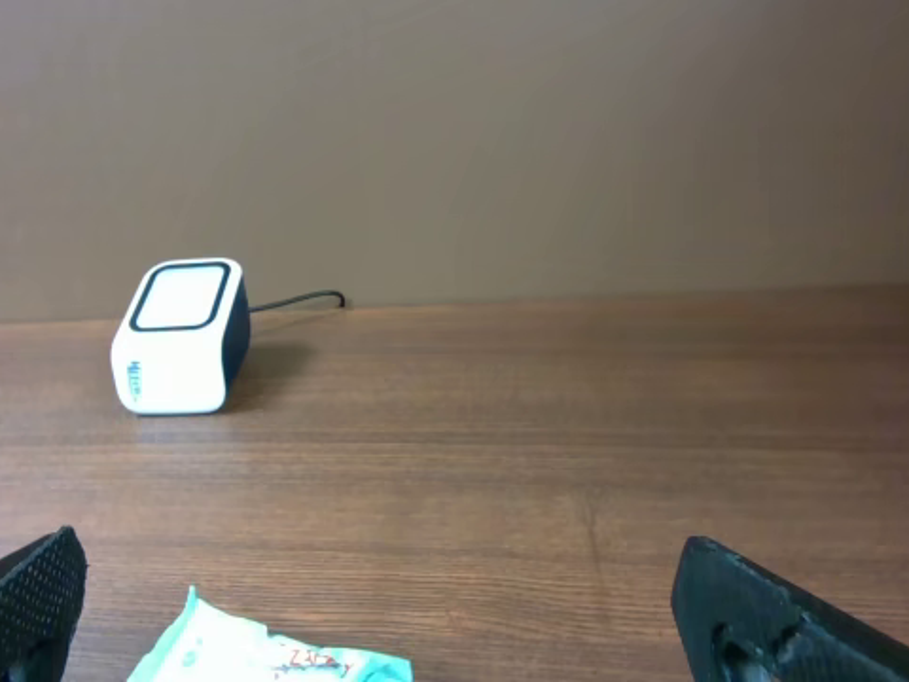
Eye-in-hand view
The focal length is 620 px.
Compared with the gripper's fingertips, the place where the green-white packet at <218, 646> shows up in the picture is lower.
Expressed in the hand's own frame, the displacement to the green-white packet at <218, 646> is 6.8 cm to the left, 15.3 cm down and 10.8 cm forward.
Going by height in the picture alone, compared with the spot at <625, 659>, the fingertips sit higher.
